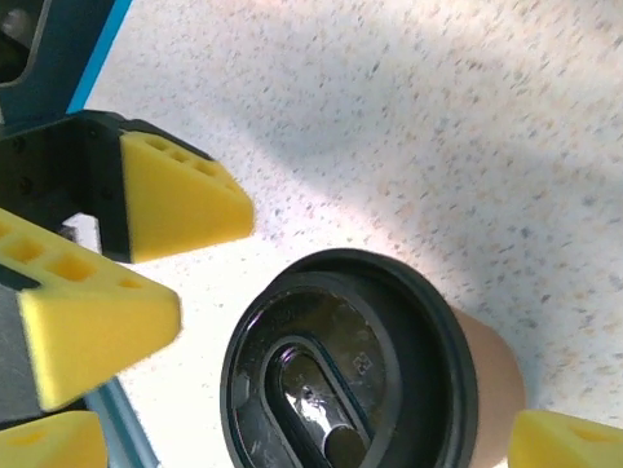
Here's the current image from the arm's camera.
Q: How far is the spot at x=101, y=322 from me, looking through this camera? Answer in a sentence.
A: The depth of the spot at x=101, y=322 is 12.2 cm.
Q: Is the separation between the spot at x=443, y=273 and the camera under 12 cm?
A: No.
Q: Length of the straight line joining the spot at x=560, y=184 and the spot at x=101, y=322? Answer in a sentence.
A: In the real scene, the spot at x=560, y=184 and the spot at x=101, y=322 are separated by 18.6 cm, point to point.
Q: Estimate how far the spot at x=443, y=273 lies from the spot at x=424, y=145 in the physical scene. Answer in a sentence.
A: The real-world distance between the spot at x=424, y=145 and the spot at x=443, y=273 is approximately 6.9 cm.
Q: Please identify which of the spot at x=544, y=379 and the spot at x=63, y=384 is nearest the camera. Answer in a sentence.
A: Out of the spot at x=544, y=379 and the spot at x=63, y=384, closest to the camera is the spot at x=63, y=384.
